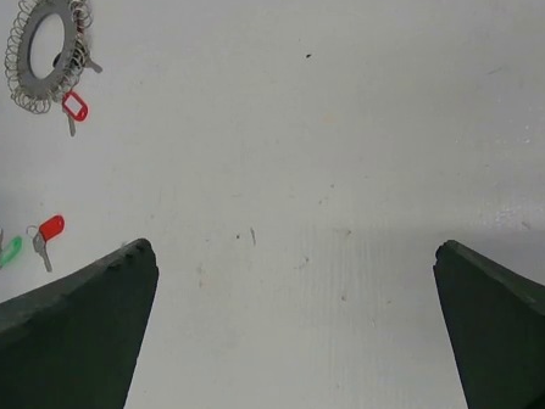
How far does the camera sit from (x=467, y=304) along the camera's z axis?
121mm

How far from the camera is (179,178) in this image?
46.8 centimetres

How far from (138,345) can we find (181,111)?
1.200ft

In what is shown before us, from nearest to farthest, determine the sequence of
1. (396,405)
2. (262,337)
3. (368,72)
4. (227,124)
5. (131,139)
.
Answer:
(396,405), (368,72), (262,337), (227,124), (131,139)

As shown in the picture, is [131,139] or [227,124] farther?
[131,139]

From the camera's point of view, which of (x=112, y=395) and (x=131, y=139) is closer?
(x=112, y=395)

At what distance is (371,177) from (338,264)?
2.85 inches

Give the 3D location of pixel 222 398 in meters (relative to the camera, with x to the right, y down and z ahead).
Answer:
(-0.043, 0.169, 0.419)

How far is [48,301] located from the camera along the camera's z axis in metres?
0.096

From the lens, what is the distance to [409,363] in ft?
1.085

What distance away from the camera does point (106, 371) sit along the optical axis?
11.4 cm

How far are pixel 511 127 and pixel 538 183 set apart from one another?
41mm

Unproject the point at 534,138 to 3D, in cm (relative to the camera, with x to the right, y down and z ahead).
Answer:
(17.0, -4.3, 29.6)

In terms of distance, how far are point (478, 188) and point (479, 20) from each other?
0.390 feet

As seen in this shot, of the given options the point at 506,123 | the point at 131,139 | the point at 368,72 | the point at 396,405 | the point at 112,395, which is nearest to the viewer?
the point at 112,395

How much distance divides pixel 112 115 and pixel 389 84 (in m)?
0.319

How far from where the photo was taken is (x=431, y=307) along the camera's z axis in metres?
0.325

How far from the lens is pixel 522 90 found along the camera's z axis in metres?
0.302

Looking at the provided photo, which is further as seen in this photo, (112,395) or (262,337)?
(262,337)

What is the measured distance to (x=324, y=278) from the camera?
372mm

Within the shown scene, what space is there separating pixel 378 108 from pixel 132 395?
36.4cm

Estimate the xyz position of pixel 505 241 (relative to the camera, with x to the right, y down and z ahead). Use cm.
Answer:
(15.2, 2.4, 30.1)

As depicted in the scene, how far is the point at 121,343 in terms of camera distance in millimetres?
123
